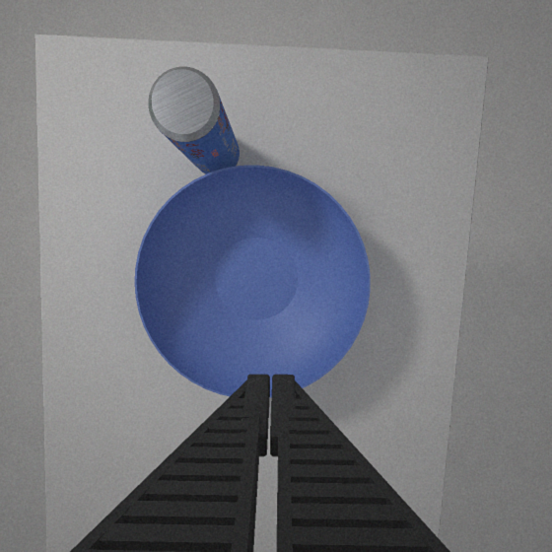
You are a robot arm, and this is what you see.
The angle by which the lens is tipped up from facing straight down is 6 degrees.
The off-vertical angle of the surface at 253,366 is 48 degrees.
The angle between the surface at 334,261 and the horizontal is 38 degrees.
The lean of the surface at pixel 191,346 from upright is 43 degrees.
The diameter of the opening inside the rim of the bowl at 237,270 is 23 centimeters.
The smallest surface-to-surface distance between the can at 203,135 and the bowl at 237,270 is 1 centimeter.
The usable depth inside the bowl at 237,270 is 6 centimeters.
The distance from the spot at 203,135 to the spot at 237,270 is 17 centimeters.
